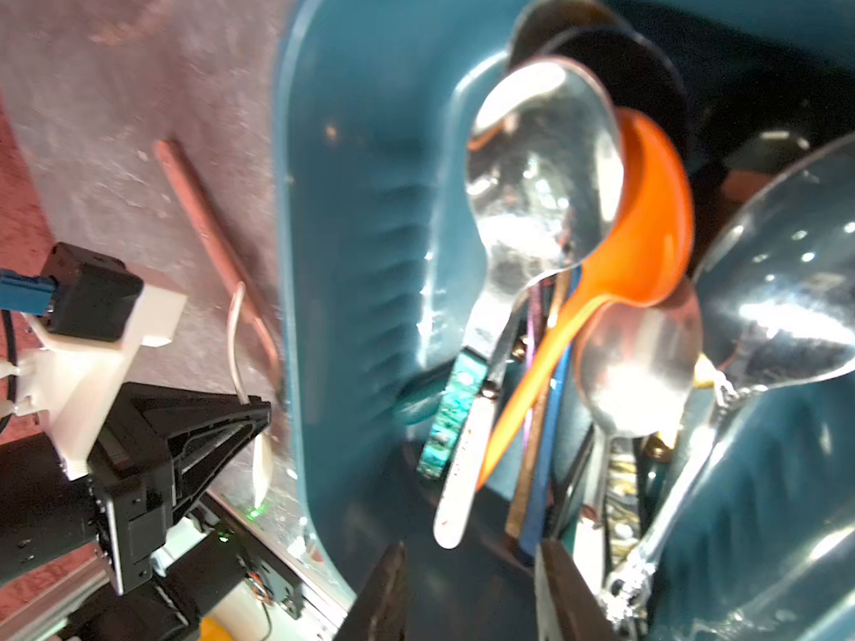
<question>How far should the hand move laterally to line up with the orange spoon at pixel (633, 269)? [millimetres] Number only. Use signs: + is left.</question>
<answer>-39</answer>
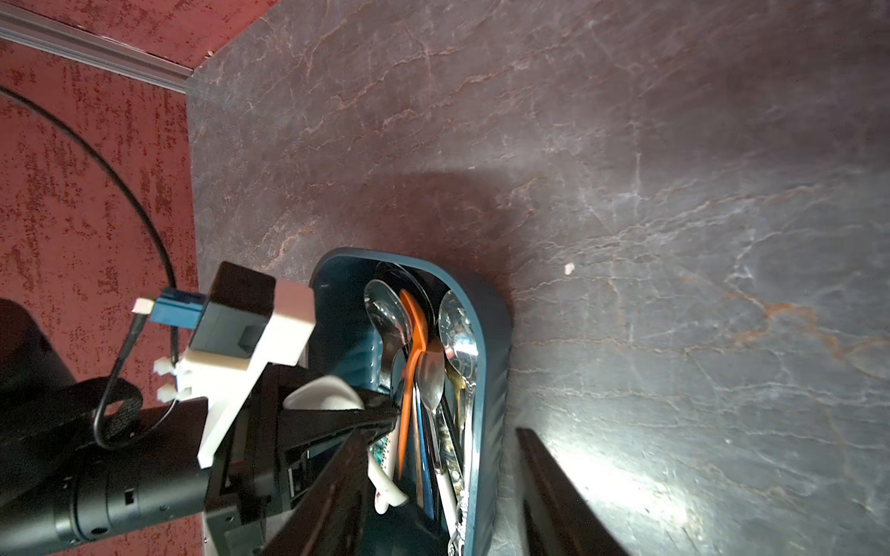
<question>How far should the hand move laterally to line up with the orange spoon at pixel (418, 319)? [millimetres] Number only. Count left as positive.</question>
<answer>+16</answer>
